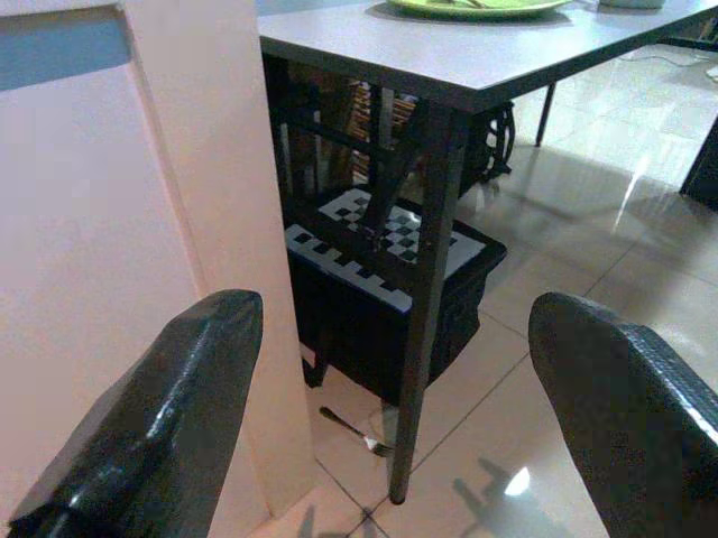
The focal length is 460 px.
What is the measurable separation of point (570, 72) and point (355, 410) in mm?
746

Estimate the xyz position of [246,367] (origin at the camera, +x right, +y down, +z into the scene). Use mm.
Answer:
(-23, 20, 92)

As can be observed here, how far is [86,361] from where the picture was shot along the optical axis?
1.239 ft

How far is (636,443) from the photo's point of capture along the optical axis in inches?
2.68

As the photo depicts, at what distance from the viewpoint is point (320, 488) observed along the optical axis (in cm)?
81.3

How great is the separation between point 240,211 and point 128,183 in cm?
9.7

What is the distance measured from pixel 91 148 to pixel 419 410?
0.517 meters

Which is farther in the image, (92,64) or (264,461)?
(264,461)

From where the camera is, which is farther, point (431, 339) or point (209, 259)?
point (431, 339)

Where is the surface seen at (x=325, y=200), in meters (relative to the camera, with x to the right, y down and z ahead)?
(-0.088, -0.165, 1.126)

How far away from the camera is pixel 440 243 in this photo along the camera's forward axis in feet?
1.499

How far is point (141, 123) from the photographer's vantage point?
0.318 meters

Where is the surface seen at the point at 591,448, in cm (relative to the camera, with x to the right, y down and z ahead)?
(4.1, 3.2, 8.0)

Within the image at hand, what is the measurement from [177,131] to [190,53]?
5.5cm

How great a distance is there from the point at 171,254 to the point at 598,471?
1.220ft

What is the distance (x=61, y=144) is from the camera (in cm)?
28.9

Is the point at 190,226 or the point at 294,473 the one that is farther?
the point at 294,473

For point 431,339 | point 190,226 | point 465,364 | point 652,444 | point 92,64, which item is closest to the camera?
point 652,444

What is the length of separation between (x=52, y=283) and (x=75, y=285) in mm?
16

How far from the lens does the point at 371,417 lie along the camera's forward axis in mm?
916

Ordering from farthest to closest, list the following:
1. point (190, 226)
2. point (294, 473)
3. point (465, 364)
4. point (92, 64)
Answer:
point (465, 364), point (294, 473), point (190, 226), point (92, 64)

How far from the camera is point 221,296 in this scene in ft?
0.298

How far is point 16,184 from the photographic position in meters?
0.284
